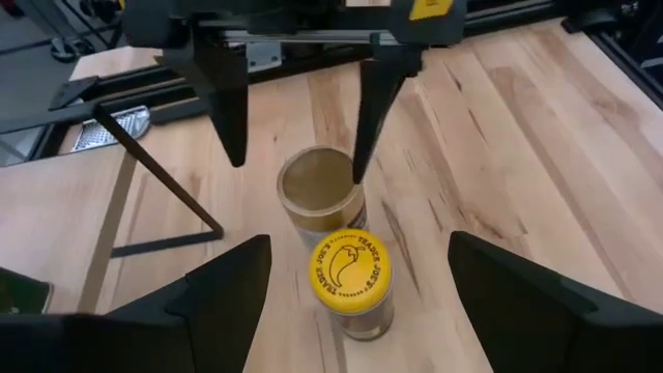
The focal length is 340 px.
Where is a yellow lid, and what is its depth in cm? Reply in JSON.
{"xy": [350, 263], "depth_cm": 19.5}
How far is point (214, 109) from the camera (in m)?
0.205
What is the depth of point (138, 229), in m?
0.373
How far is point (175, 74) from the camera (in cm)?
50.6
